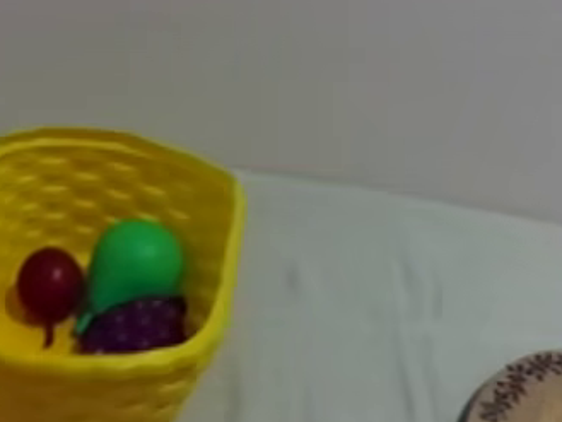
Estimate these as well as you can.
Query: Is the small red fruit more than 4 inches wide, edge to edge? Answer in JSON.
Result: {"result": false}
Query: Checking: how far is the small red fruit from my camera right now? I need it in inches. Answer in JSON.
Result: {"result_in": 16.6}
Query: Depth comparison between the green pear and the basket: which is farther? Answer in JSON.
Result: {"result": "green pear"}
